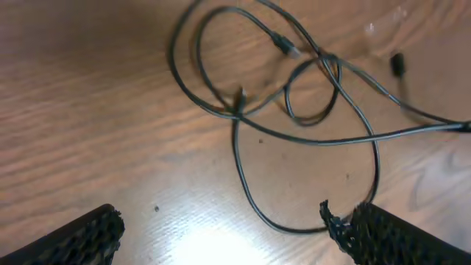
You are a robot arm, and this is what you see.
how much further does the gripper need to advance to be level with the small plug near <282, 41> 8.8 in
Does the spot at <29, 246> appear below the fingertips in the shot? yes
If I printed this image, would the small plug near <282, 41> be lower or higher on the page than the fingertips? higher
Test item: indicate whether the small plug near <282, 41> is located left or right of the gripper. right
